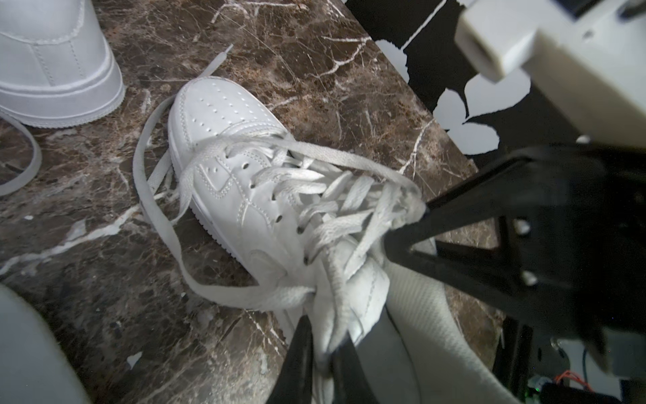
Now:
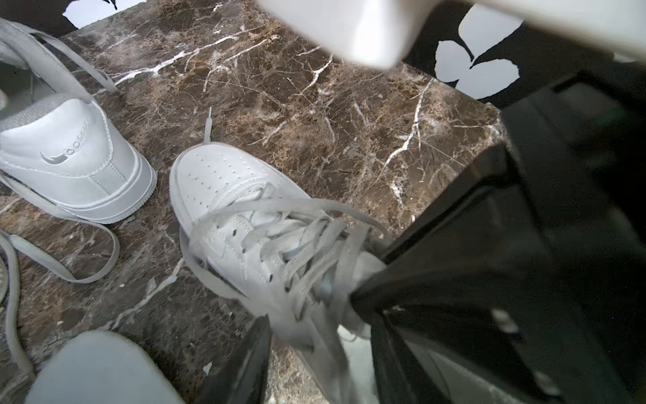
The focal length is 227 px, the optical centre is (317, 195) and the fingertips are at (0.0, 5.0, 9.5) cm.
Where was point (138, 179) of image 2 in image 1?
[101, 84]
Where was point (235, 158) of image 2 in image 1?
[253, 102]
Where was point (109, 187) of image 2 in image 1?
[56, 74]
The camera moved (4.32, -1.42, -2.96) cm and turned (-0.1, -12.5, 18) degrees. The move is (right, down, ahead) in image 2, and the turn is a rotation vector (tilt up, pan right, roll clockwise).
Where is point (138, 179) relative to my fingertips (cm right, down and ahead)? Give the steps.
In image 1: (101, 84)
Lens distortion: small, but non-square pixels can throw off triangulation
Depth ≈ 21.2 cm
Right of the camera = (x - centre x) × depth / focal length = (138 - 317) × 21.2 / 227 = -16.7 cm
Down from the camera = (y - centre y) × depth / focal length = (179 - 195) × 21.2 / 227 = -1.5 cm
From the fingertips = (right, down, depth) - fingertips = (-16.7, -1.5, 21.2) - (0.0, 5.0, 9.5) = (-16.7, -6.5, 11.7) cm
Between the fingers? no
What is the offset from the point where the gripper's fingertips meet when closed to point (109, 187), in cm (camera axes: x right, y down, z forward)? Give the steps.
In image 1: (56, 74)
Lens distortion: small, but non-square pixels can throw off triangulation
Depth ≈ 18.9 cm
Right of the camera = (x - centre x) × depth / focal length = (109 - 317) × 18.9 / 227 = -17.3 cm
Down from the camera = (y - centre y) × depth / focal length = (187 - 195) × 18.9 / 227 = -0.7 cm
From the fingertips = (right, down, depth) - fingertips = (-17.3, -0.7, 18.9) - (0.0, 5.0, 9.5) = (-17.3, -5.7, 9.4) cm
Between the fingers? no
